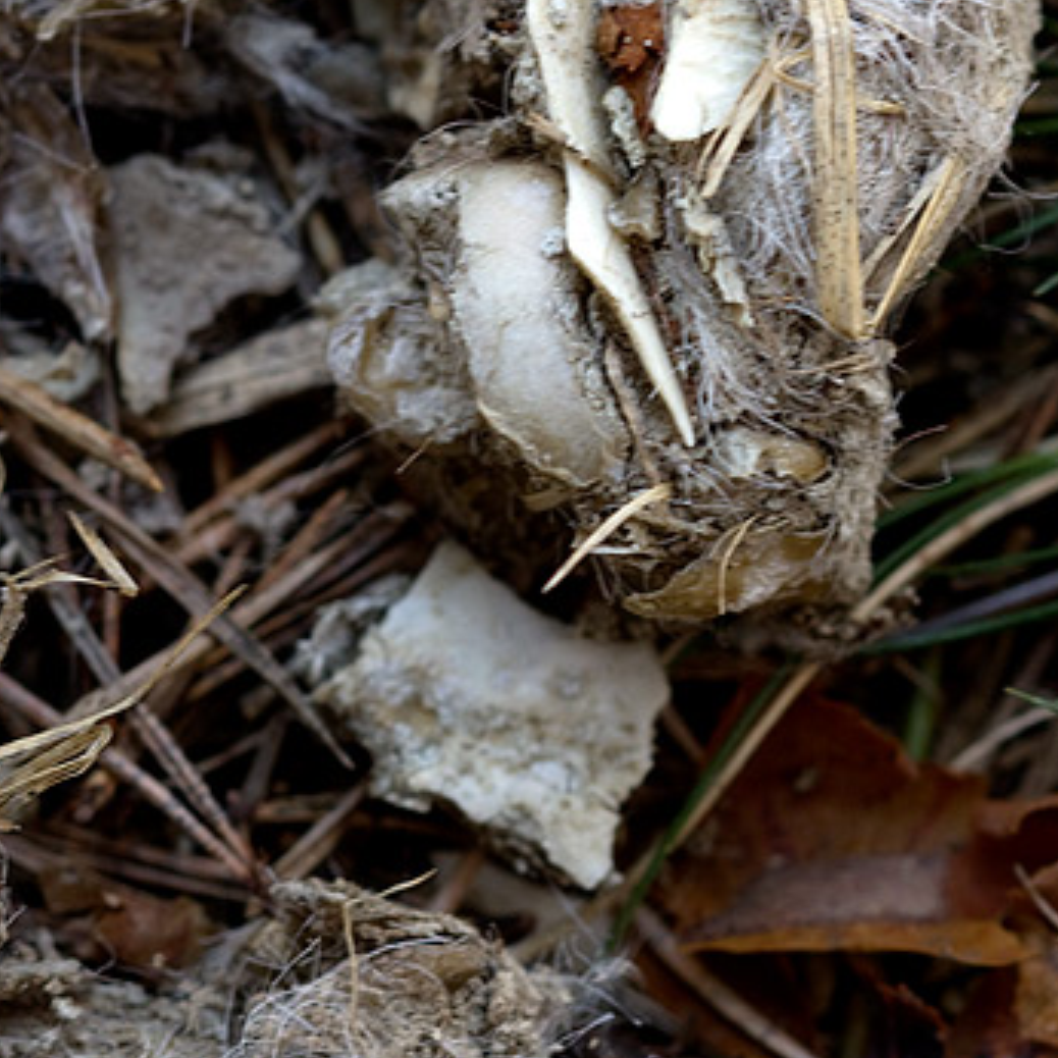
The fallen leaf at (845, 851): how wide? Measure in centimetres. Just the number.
2.0
